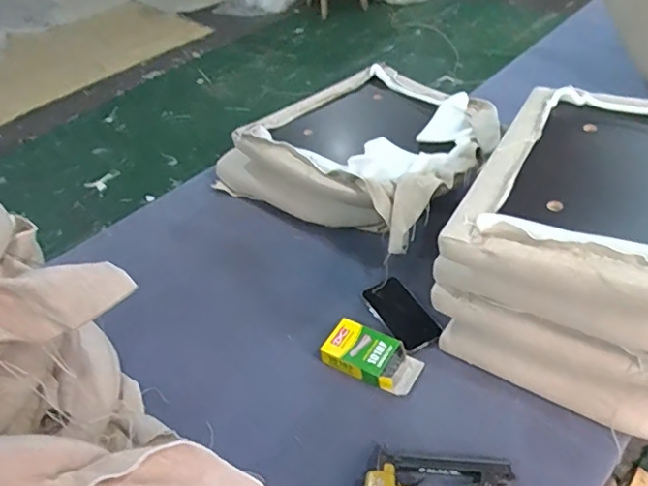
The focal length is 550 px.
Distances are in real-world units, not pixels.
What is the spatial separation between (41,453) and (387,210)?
65.2cm

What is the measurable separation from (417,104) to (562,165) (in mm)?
434

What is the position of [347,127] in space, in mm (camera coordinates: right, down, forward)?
(53, -257, 1210)

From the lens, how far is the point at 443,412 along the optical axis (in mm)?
810

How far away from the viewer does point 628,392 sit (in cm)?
70.9

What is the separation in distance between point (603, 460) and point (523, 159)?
1.463 ft

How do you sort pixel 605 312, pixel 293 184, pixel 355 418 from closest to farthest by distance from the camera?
pixel 605 312 → pixel 355 418 → pixel 293 184

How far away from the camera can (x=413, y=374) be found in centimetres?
85.8

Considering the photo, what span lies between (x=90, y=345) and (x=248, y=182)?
0.517 meters

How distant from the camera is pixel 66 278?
2.154 ft

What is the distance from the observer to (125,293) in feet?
2.211

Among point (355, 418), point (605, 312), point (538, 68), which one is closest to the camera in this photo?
point (605, 312)

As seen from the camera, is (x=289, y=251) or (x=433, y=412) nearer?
(x=433, y=412)

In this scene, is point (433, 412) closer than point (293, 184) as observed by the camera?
Yes

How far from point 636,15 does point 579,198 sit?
2.805 ft

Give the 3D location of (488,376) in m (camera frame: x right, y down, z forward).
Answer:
(0.262, 0.212, 0.851)

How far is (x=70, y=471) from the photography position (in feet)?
1.637

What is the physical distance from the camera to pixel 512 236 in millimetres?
679

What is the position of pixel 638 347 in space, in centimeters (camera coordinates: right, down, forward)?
(39.2, 13.0, 65.2)

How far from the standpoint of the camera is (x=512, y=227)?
684mm

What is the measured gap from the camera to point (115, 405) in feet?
2.936

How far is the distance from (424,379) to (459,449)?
12.2cm

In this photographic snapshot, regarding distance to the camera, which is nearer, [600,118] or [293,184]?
[600,118]
